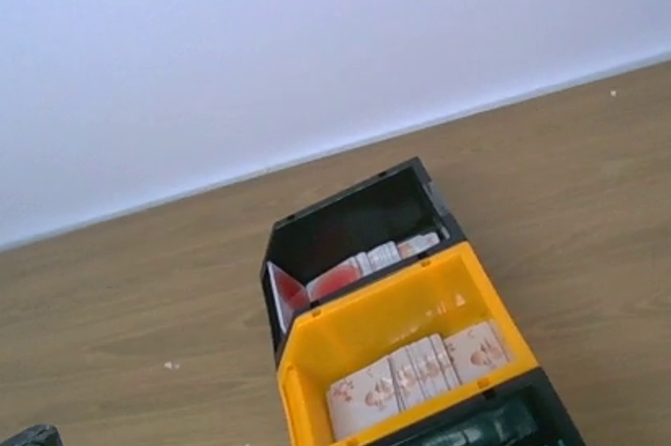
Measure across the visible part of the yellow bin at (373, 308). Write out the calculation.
Physical span ≈ 18.2 cm
Edge pixels: (286, 421), (495, 293)
Span in the image = sqrt((495 - 286)^2 + (421 - 293)^2) = 245 px
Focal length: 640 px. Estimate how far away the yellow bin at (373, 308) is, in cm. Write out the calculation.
Distance = focal length * physical span / span in the image = 640 * 18.2 / 245 = 47.5 cm
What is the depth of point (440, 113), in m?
0.727
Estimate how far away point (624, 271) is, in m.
0.497
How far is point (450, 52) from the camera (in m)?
0.675
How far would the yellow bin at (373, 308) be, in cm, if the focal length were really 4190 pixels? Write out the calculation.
Distance = focal length * physical span / span in the image = 4190 * 18.2 / 245 = 311.3 cm
